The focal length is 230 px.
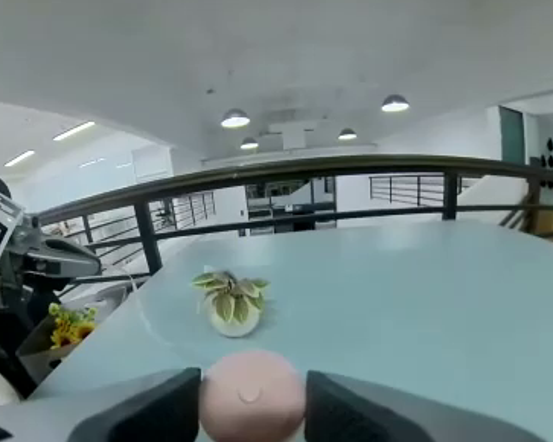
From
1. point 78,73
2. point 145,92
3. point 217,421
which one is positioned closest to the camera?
point 217,421

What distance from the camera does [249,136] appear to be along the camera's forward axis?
6309mm

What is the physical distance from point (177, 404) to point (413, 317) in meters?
0.298

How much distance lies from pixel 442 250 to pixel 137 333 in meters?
0.657

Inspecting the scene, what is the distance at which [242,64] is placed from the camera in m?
3.755

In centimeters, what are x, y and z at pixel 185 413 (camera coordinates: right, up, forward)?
(-3.5, -7.5, 6.6)

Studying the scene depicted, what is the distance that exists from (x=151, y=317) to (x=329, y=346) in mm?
264

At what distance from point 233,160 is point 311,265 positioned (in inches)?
260.12

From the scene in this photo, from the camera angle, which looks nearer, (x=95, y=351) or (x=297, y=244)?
(x=95, y=351)

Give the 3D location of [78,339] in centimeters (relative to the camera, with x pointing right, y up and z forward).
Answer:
(-54.4, -30.8, 44.2)

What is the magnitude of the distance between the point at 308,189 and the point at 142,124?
5350 mm

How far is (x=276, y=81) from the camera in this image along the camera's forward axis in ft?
14.713

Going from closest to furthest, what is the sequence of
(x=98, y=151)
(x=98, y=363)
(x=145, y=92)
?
(x=98, y=363)
(x=145, y=92)
(x=98, y=151)

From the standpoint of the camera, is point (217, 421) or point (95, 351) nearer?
point (217, 421)

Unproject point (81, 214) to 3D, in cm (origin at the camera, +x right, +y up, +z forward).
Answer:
(-94.4, 6.7, 90.4)

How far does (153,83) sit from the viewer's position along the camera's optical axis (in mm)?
3297

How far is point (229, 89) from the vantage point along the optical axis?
4411 mm

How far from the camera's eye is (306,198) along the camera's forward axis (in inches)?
299.87

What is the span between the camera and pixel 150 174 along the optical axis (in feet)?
16.914

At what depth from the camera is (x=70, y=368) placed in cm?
17.6

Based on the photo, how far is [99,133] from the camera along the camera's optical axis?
432.0 cm

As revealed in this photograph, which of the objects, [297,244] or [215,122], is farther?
[215,122]

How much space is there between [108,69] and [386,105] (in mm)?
4414
